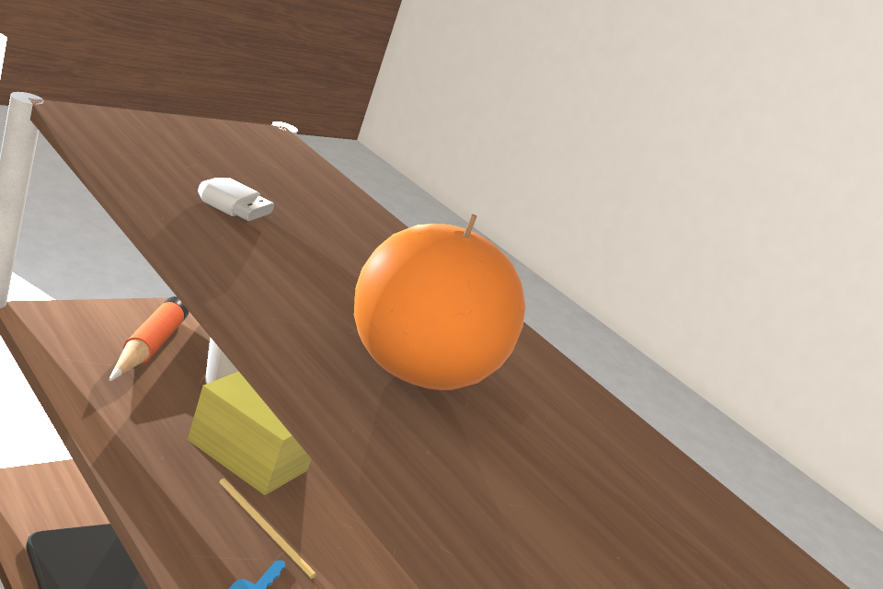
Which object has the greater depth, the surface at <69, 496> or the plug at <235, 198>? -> The surface at <69, 496>
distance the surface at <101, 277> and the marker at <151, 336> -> 229.7 centimeters
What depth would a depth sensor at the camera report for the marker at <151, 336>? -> 64.6 centimeters
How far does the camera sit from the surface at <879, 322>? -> 303.7 centimeters
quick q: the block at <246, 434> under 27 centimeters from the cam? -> No
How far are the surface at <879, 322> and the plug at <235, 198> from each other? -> 288.9 centimeters
